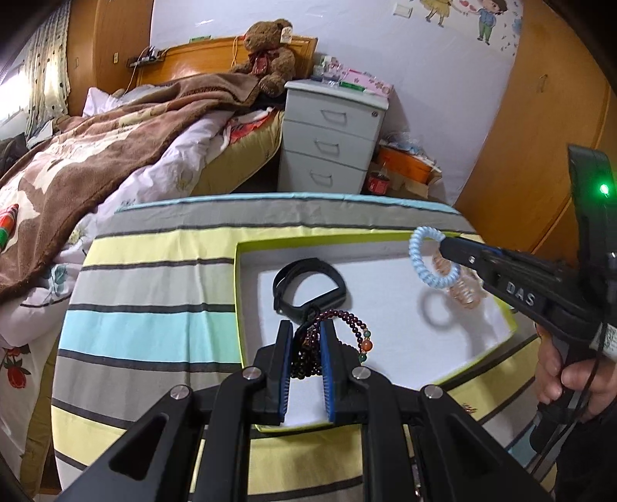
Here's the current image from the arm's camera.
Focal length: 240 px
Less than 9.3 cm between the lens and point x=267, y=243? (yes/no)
No
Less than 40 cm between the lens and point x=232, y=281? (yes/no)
Yes
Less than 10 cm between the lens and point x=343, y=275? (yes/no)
No
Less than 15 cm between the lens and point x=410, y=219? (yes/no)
No
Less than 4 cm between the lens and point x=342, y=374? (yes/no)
No
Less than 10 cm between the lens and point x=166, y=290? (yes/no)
No
